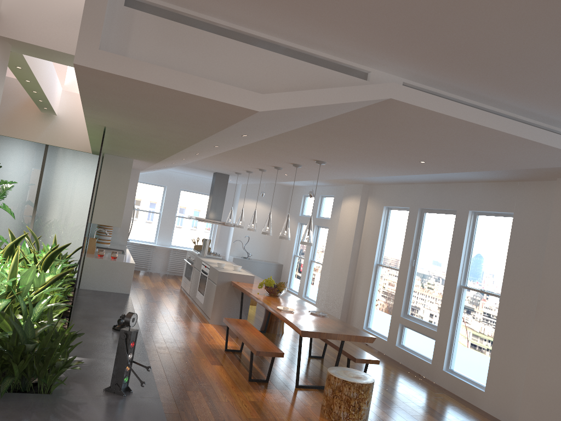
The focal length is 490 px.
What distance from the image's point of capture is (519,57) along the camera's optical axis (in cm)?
231

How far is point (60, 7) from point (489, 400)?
18.8ft

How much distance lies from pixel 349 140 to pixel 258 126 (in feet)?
3.60

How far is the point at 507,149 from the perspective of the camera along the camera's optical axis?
3458mm

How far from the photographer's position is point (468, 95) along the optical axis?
2.98 m

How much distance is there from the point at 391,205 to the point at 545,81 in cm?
564

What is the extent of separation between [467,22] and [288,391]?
13.6ft

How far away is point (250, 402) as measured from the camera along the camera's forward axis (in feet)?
15.2

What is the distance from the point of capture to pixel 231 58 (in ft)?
8.27

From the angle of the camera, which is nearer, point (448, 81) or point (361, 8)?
point (361, 8)

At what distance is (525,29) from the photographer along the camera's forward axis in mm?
2031

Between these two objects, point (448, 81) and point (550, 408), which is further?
point (550, 408)

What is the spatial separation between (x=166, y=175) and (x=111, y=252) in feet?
15.1

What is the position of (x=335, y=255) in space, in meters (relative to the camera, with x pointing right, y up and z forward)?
(1.06, -0.87, 9.43)

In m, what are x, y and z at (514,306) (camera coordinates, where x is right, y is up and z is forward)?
(2.65, -1.09, 5.49)

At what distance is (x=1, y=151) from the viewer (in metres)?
6.88

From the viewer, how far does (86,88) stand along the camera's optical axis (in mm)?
2625

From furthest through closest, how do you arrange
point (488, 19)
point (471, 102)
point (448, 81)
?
point (471, 102)
point (448, 81)
point (488, 19)

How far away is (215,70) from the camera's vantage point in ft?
8.18

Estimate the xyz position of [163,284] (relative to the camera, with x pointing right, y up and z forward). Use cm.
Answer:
(-253, -160, 1052)

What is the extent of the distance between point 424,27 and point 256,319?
702 centimetres

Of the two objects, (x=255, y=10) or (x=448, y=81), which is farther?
(x=448, y=81)

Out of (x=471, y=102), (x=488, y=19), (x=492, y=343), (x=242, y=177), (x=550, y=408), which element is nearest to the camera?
(x=488, y=19)
